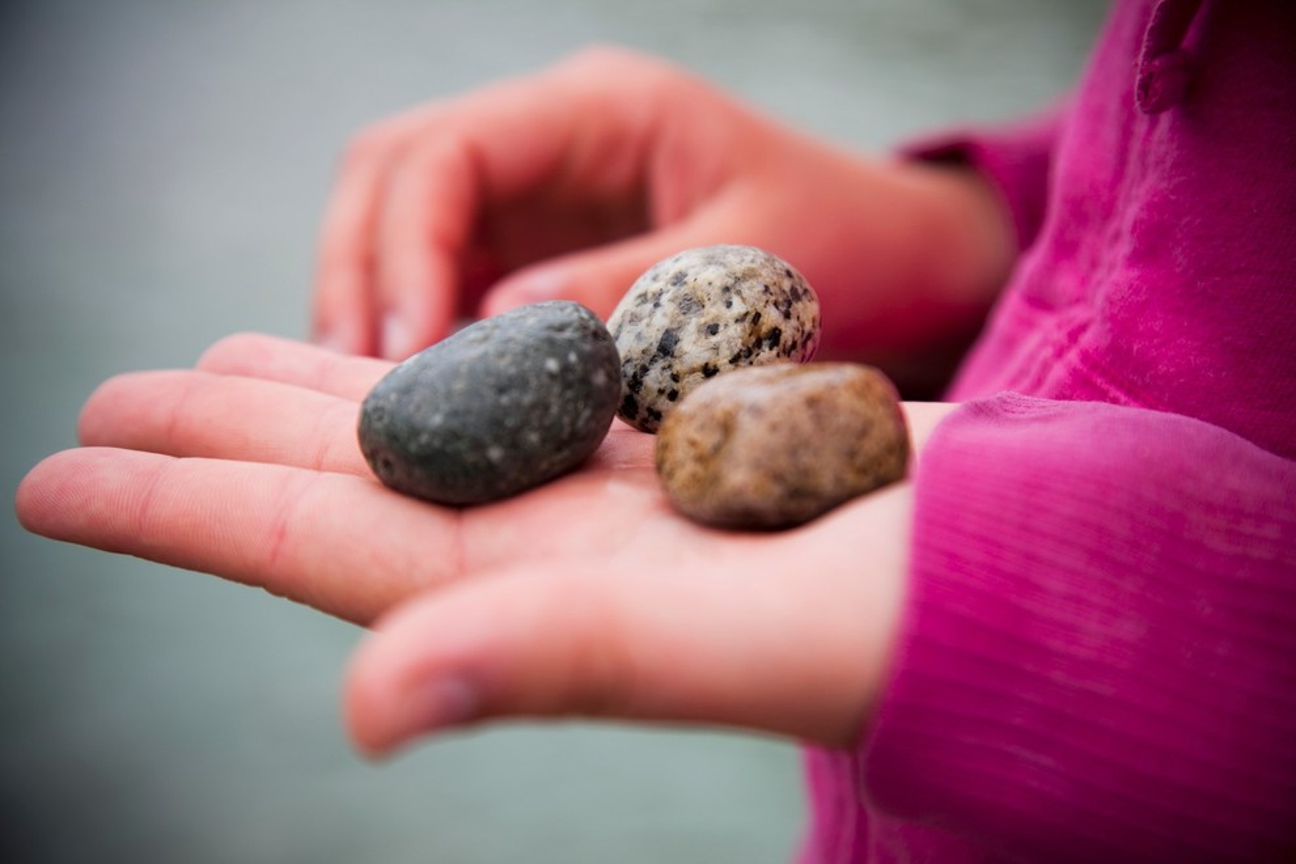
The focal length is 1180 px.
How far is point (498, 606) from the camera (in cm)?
13.4
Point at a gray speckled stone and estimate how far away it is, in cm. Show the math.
Position in the image: (495, 405)
Opposite edges: (369, 462), (615, 352)
Apparent span = √((615 - 369)² + (462 - 352)²) = 269 px
Physical span ≈ 4.2 cm
Depth = focal length · physical span / apparent span = 1180 · 4.2 / 269 = 18.4 cm
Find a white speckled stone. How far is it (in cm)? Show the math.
Position in the image: (707, 325)
Opposite edges: (621, 367), (804, 280)
Apparent span = √((804 - 621)² + (367 - 280)²) = 203 px
Physical span ≈ 3.5 cm
Depth = focal length · physical span / apparent span = 1180 · 3.5 / 203 = 20.3 cm
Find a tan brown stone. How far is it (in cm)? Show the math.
Position in the image: (782, 444)
Opposite edges: (659, 468), (902, 418)
Apparent span = √((902 - 659)² + (468 - 418)²) = 248 px
Physical span ≈ 3.6 cm
Depth = focal length · physical span / apparent span = 1180 · 3.6 / 248 = 17.1 cm
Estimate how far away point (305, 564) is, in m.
0.168
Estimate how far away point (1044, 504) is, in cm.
15.0
